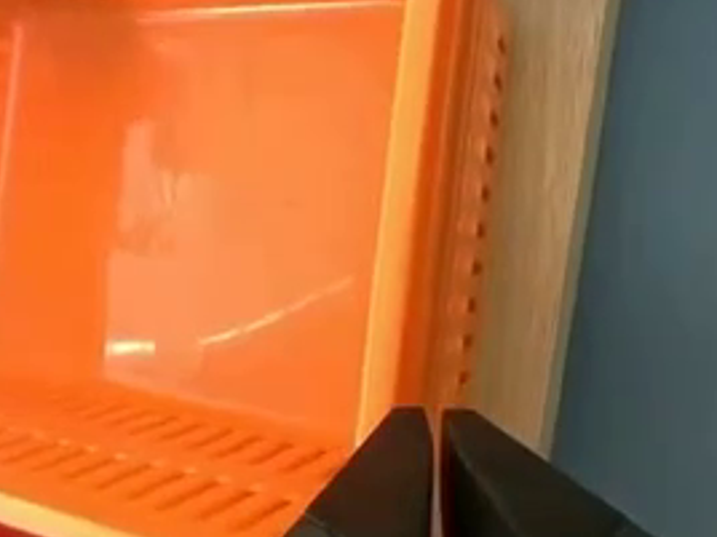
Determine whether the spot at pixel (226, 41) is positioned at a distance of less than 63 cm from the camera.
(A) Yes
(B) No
(A)

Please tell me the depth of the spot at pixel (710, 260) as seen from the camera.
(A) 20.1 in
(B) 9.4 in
(B)

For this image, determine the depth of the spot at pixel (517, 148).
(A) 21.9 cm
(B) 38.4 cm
(A)

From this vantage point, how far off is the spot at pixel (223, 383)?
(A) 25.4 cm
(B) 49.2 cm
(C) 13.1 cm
(A)

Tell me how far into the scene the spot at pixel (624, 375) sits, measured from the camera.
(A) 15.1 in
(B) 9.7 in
(B)

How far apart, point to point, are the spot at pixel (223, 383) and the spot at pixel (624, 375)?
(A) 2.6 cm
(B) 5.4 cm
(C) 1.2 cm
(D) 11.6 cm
(D)

